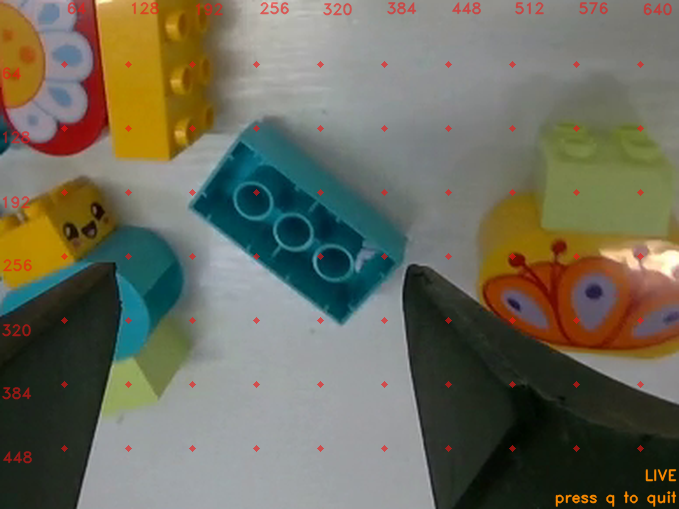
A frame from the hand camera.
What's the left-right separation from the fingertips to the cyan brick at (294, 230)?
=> Maybe 9 millimetres to the right.
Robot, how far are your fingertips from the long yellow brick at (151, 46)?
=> Close to 84 millimetres.
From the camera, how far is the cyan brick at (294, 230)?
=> Looks like 222 millimetres.
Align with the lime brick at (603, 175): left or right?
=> Right, that's it.
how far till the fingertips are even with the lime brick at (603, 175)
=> Roughly 39 millimetres ahead of the tips.
